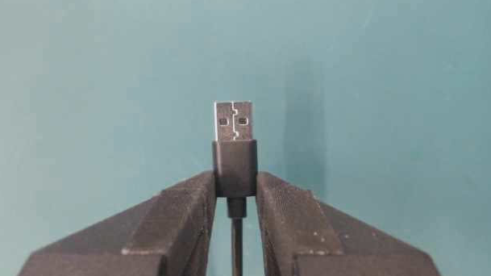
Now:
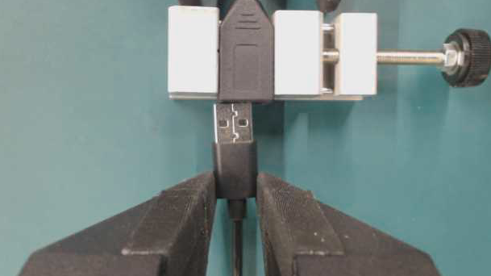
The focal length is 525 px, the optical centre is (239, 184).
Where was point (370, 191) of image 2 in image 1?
out of view
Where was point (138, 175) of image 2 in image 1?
out of view
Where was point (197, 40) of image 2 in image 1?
out of view
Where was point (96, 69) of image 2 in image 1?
out of view
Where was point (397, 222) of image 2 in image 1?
out of view
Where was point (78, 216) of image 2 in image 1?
out of view
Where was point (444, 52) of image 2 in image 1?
out of view
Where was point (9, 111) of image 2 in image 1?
out of view
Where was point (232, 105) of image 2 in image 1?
moved
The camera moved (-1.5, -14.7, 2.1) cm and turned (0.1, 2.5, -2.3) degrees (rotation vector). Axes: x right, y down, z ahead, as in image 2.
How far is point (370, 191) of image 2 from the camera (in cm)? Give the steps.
Match in image 1: out of view, so can't triangulate
Estimated depth ≈ 18.3 cm
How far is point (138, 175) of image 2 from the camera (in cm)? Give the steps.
Match in image 1: out of view, so can't triangulate
Estimated depth ≈ 17.3 cm
